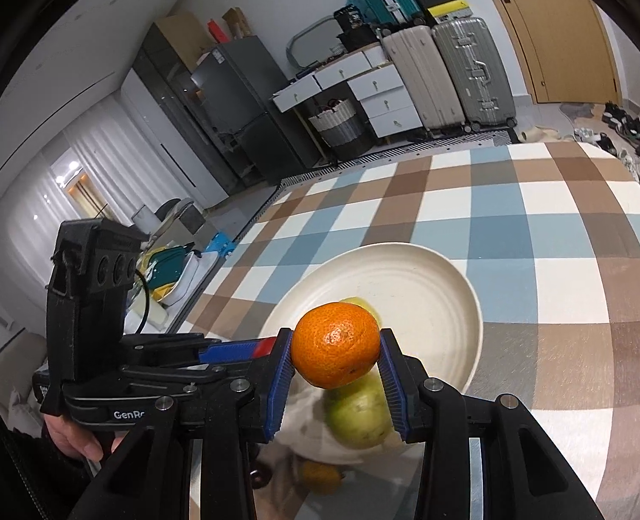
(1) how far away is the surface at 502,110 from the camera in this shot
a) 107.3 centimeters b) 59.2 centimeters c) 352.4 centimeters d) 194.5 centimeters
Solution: a
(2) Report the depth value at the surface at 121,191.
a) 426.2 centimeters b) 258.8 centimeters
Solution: b
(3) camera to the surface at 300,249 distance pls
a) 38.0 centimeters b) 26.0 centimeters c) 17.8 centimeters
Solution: a
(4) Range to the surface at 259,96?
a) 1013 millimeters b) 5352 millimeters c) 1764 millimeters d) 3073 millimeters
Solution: c
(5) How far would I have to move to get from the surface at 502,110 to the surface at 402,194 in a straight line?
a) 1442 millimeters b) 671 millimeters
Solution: a
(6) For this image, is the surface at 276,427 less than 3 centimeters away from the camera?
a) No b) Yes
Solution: a
